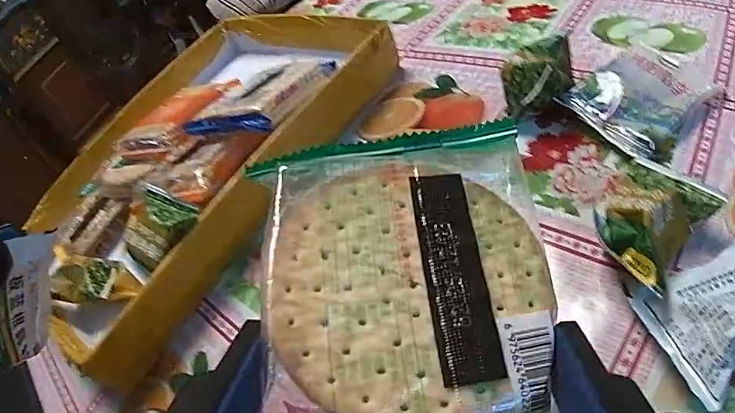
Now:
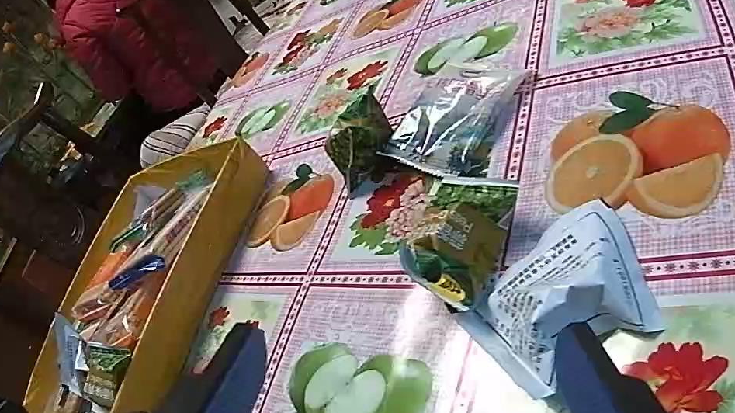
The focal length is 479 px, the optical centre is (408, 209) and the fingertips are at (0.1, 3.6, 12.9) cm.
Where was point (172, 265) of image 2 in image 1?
[278, 129]
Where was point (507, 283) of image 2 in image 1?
[686, 287]
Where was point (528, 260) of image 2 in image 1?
[708, 272]
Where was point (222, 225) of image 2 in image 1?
[339, 105]
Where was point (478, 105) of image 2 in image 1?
[673, 98]
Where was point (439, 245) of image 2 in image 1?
[649, 222]
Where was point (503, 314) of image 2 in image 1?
[681, 317]
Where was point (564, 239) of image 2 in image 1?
out of view
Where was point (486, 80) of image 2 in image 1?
[682, 77]
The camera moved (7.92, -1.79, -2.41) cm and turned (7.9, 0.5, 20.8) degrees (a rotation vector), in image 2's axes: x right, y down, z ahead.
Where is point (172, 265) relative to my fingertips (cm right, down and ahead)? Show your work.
Match in image 1: (278, 129)
Lens distortion: too large to triangulate
Depth ≈ 30.5 cm
Right of the camera ≈ -16.5 cm
Down from the camera ≈ 3.9 cm
From the fingertips = (right, down, depth) − fingertips = (-16.5, 3.9, 30.5) − (0.1, 3.6, 12.9) = (-16.6, 0.3, 17.6) cm
Is that point where the fingertips would close? no
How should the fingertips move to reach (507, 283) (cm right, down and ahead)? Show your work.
Match in image 1: (686, 287)
Lens distortion: too large to triangulate
Depth ≈ 19.0 cm
Right of the camera = (x − centre x) × depth / focal length = (507 − 408) × 19.0 / 479 = 3.9 cm
Down from the camera = (y − centre y) × depth / focal length = (283 − 209) × 19.0 / 479 = 2.9 cm
From the fingertips = (right, down, depth) − fingertips = (3.9, 2.9, 19.0) − (0.1, 3.6, 12.9) = (3.8, -0.7, 6.1) cm
Is that point where the fingertips would close? no
